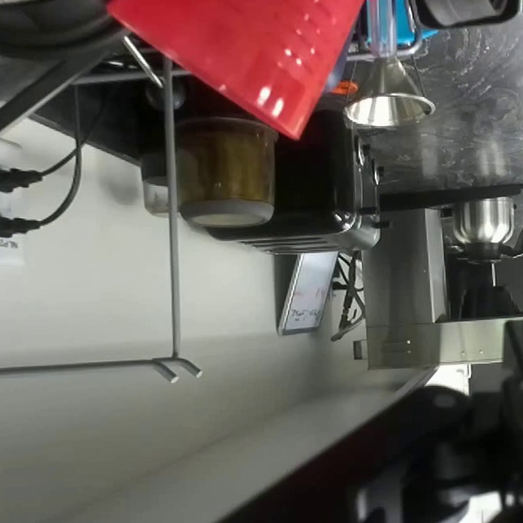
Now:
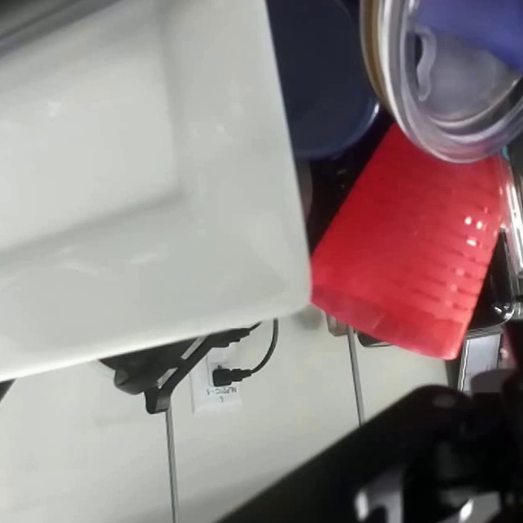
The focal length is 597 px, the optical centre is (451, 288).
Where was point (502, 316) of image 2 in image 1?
[341, 226]
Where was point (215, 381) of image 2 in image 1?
out of view
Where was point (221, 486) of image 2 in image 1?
out of view
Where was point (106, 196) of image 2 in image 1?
out of view
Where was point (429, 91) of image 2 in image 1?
out of view
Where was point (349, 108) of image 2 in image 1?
out of view
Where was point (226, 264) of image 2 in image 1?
out of view
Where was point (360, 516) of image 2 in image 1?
on the gripper
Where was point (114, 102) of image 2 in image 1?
out of view
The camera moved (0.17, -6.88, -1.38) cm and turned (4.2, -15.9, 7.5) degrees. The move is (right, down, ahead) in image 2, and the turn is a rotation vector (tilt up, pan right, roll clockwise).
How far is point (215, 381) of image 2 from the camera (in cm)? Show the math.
Same point in image 1: out of view, so can't triangulate
Depth by eye ≈ 64.3 cm
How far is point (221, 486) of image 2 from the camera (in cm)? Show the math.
Same point in image 1: out of view, so can't triangulate
Depth by eye ≈ 63.1 cm
